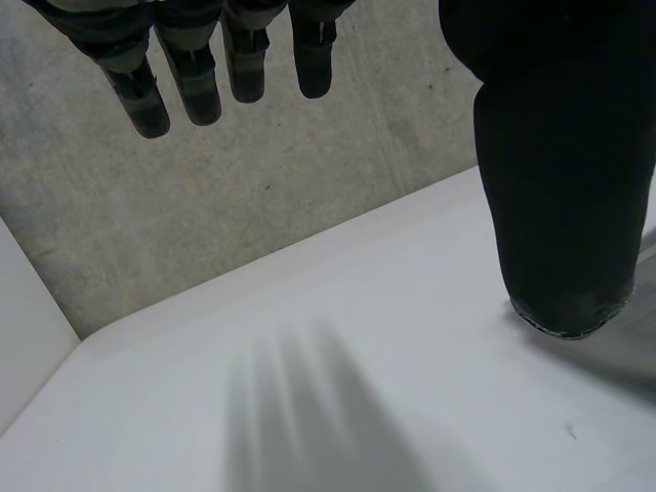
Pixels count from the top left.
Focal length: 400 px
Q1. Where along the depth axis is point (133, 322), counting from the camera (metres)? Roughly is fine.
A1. 0.58 metres

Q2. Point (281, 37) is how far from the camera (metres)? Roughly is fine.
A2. 0.59 metres

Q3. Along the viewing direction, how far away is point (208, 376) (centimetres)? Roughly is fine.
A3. 34 centimetres

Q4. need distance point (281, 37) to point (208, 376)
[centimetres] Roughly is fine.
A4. 49 centimetres

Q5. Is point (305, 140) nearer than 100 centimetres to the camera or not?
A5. Yes

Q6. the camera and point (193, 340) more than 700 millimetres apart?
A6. No

